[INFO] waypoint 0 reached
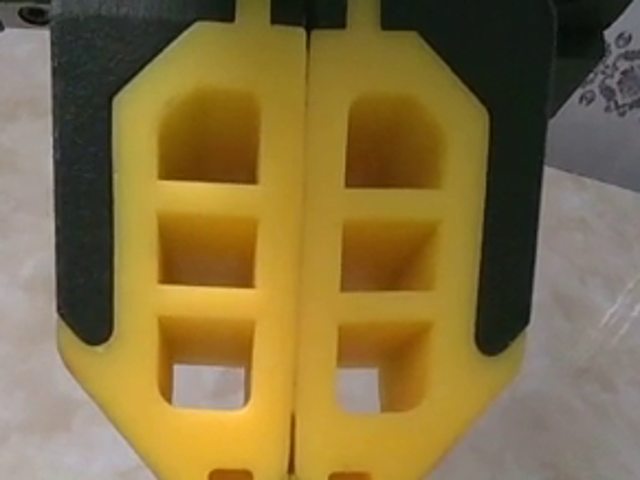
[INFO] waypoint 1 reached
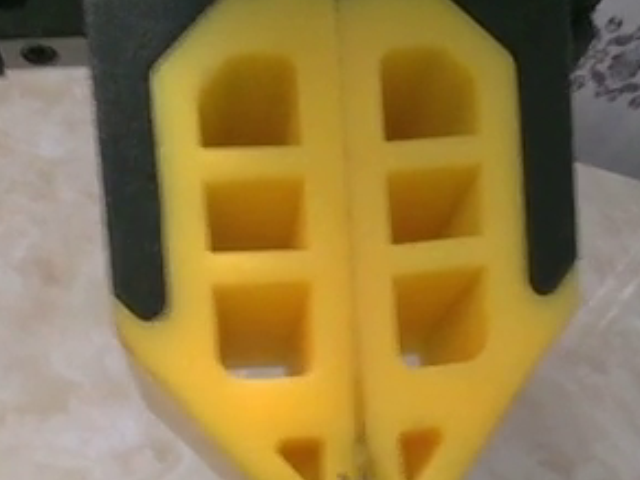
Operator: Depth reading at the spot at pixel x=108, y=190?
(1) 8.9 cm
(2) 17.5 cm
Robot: (1)
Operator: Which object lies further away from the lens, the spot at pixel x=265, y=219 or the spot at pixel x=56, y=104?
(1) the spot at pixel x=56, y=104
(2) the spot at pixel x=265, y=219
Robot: (1)
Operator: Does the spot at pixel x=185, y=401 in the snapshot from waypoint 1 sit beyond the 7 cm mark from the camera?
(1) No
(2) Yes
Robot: (2)
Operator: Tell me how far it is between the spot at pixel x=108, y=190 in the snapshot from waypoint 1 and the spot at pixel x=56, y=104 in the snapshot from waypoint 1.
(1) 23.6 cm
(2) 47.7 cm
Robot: (2)
